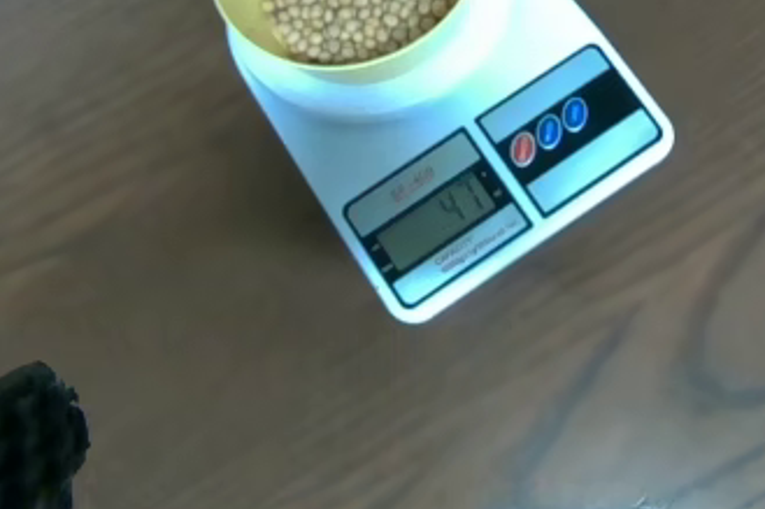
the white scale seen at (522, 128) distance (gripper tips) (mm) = 257
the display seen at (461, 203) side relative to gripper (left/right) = right
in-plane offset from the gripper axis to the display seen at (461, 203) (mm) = 11 right, 97 down
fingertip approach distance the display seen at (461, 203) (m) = 0.224
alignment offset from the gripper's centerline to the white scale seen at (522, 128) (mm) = 38 right, 69 down
